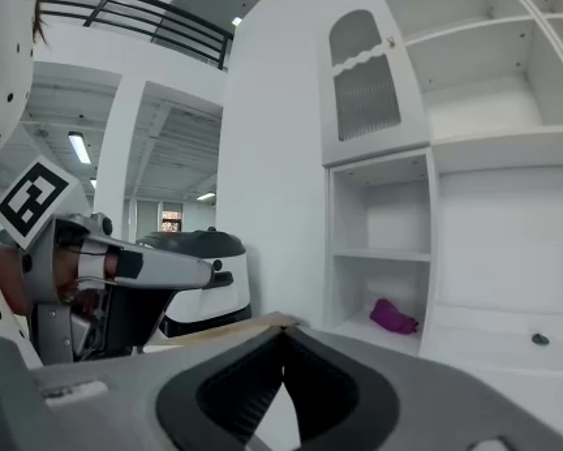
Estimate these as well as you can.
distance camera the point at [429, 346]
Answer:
About 35.3 cm
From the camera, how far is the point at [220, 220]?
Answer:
About 160.7 cm
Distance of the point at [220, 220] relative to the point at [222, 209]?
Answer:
About 9.8 cm
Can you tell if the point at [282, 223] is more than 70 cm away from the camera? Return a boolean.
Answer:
True
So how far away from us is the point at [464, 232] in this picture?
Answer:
About 46.5 cm
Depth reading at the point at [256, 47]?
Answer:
About 139.5 cm
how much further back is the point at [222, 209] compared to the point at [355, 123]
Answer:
About 111.8 cm
